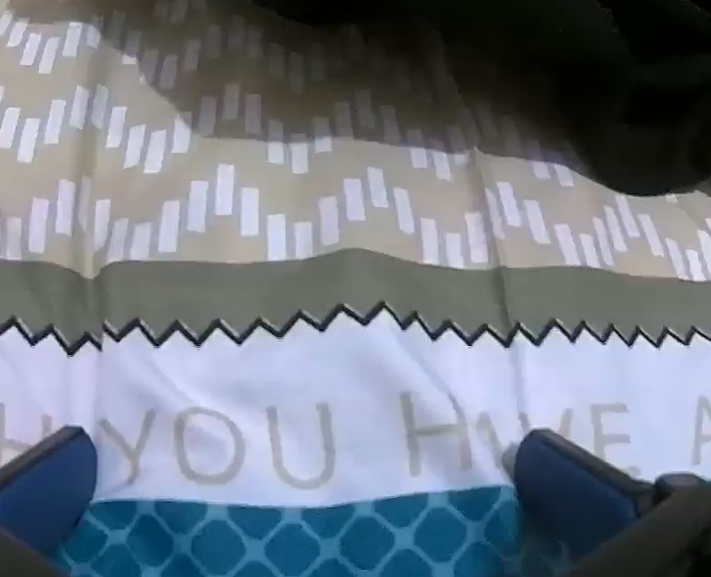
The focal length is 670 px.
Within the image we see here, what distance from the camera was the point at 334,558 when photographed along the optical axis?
0.426ft

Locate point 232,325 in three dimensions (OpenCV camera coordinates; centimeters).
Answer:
(-2.8, 0.9, 15.1)

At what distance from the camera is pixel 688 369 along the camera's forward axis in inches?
6.49

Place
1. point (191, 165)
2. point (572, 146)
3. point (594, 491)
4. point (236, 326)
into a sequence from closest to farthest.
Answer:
point (594, 491) < point (236, 326) < point (191, 165) < point (572, 146)

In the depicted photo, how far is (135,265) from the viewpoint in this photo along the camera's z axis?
0.15m

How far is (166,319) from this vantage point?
14.9 cm

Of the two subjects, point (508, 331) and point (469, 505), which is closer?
point (469, 505)

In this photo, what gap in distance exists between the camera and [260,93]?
0.19 meters

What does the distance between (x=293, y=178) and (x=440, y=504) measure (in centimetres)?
9.2

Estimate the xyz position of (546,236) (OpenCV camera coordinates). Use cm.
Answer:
(5.3, -1.4, 18.0)

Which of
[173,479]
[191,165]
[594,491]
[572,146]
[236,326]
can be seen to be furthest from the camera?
[572,146]

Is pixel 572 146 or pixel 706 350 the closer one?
pixel 706 350

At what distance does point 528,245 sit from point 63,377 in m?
0.12

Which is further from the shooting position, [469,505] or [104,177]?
[104,177]

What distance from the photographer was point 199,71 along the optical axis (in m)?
0.19

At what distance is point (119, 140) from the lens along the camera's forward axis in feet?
0.56

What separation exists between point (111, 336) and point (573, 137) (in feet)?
0.48

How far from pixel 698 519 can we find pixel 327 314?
9.7cm

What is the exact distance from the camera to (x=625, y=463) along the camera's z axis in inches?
5.84

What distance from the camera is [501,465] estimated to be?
0.464 feet

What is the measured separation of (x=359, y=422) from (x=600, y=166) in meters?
0.11

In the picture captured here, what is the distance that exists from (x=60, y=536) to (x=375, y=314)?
0.09 meters

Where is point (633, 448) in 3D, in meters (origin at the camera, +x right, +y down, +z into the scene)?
(0.068, 0.039, 0.151)
